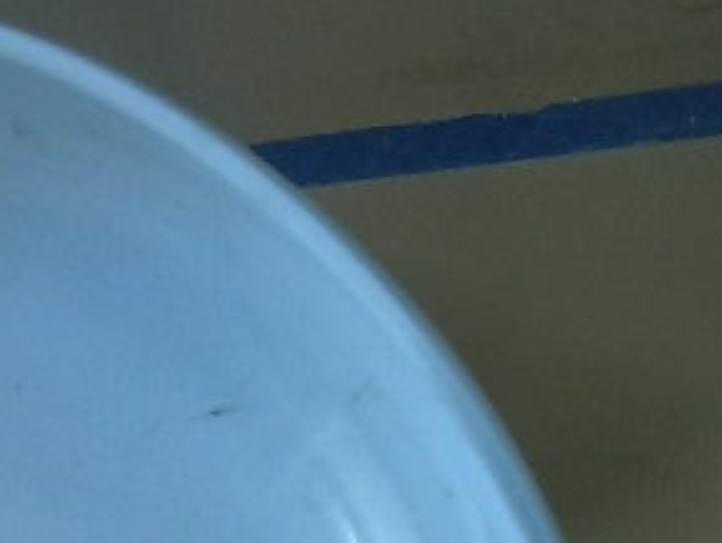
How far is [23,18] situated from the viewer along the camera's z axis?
240 millimetres

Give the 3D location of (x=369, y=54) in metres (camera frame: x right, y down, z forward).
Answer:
(0.002, -0.041, 0.227)

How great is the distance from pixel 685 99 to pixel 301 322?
0.083m

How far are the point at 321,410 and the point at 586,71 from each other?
80mm

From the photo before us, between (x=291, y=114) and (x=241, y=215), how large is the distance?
0.045m

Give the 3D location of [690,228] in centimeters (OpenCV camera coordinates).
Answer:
(6.4, -0.9, 22.3)

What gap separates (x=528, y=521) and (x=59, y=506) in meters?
0.084

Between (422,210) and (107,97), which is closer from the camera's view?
(107,97)

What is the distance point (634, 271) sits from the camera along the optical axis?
0.228m

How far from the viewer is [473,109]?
0.740 feet

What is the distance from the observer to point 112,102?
0.190m

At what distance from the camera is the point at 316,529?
20.7cm

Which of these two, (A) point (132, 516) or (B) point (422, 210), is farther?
(B) point (422, 210)

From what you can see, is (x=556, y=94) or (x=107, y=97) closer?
(x=107, y=97)

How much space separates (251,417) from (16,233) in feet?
0.160

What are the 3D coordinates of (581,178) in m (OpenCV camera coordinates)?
(0.043, -0.018, 0.225)

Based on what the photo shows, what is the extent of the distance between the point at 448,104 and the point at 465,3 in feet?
0.062

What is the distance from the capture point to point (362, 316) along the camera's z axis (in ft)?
0.643

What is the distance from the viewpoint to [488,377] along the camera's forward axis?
240 millimetres

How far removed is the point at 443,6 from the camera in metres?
0.221

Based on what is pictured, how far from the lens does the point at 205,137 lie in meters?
0.193
